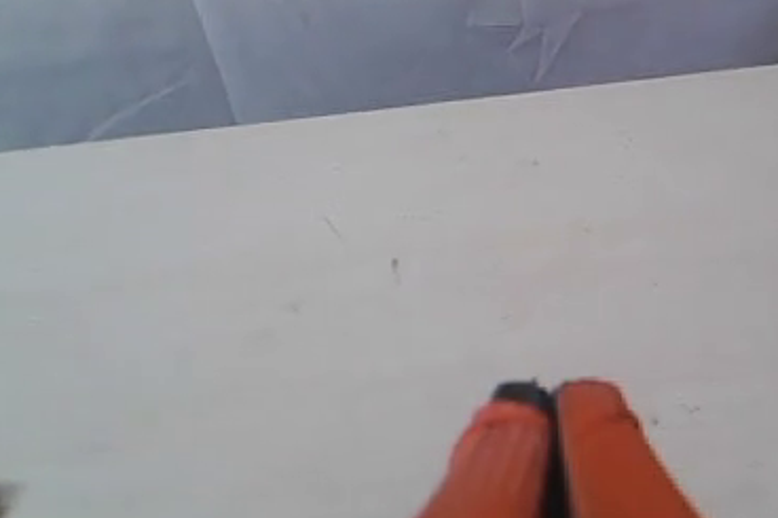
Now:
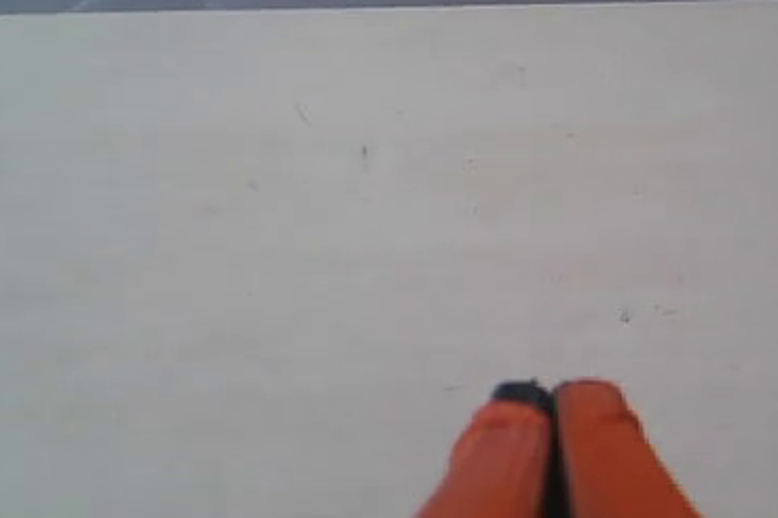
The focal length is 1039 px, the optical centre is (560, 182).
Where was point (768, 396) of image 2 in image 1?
out of view
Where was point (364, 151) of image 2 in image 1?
[393, 262]
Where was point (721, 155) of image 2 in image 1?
[730, 237]
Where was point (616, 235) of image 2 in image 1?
[635, 331]
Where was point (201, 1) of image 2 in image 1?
[227, 106]
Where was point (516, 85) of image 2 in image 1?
[531, 179]
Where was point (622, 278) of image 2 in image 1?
[643, 375]
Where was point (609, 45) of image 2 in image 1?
[616, 129]
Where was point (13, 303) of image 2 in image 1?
[84, 448]
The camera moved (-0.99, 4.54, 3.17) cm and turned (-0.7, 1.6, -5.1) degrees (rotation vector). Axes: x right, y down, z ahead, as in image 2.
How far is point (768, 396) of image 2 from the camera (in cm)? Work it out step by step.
Same point in image 1: out of view, so can't triangulate
Depth ≈ 39.9 cm
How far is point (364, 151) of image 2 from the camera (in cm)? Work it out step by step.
Same point in image 1: (393, 262)
Lens distortion: small
Without the rotation = (393, 262) rotated by (0.7, -1.6, 5.1) degrees = (357, 233)
Shift in y = 233 − 151 = 82 px
Pixels from centre = 233 − 182 = 51 px
Depth = (focal length × move down − pixels from centre × move ahead) / shift = (1039 × 4.54 − 51 × 3.17) / 82 = (4717.06 − 161.67) / 82 = 4555.39 / 82 = 55.6 cm
